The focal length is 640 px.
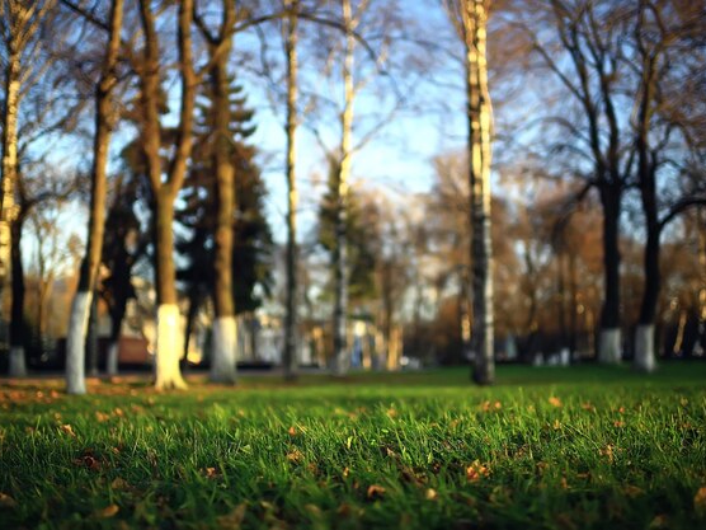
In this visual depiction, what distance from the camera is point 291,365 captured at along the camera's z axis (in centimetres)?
2175

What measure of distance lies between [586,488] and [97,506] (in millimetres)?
2248

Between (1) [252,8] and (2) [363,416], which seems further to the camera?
(1) [252,8]

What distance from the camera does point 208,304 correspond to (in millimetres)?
40180

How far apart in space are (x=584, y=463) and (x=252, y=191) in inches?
1269

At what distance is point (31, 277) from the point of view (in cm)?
4288

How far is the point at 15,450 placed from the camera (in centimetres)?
457

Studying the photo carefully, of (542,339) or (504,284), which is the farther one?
(542,339)

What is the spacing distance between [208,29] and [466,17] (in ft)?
25.4

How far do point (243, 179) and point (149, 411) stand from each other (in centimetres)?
1415

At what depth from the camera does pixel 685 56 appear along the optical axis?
1301 centimetres

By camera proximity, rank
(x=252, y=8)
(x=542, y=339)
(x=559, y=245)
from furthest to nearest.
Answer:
(x=542, y=339), (x=559, y=245), (x=252, y=8)

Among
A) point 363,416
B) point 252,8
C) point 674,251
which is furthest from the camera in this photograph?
point 674,251

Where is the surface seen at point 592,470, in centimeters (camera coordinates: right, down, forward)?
(120, 103, 319)

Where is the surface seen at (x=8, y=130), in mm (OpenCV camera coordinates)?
(-9152, -3574, 17008)

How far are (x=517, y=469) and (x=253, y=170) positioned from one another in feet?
61.6

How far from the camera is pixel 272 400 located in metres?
9.81

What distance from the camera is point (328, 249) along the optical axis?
4001cm

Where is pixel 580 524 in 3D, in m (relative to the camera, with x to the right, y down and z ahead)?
(0.91, 1.03, 2.53)

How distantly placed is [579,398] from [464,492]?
5310 millimetres

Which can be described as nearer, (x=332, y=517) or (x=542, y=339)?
(x=332, y=517)

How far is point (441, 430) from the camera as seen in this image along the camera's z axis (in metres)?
4.63

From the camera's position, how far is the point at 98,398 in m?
11.1
